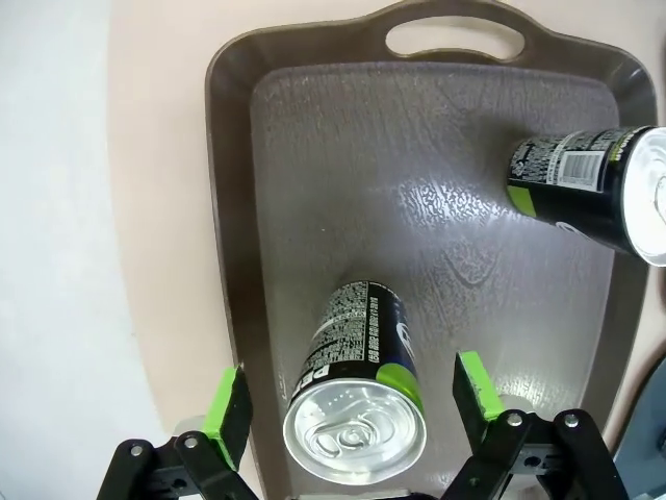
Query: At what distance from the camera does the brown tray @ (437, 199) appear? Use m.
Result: About 0.220 meters from the camera.
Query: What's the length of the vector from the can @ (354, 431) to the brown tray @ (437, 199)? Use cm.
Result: approx 14.6 centimeters
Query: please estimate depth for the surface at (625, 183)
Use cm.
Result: I'd estimate 9.8 centimeters.
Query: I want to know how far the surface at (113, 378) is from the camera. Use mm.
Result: Somewhere near 279 millimeters.
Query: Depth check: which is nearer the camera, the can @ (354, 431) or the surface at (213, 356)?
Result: The can @ (354, 431), by the look of it.
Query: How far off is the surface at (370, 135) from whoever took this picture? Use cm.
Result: Roughly 21.4 centimeters from the viewpoint.
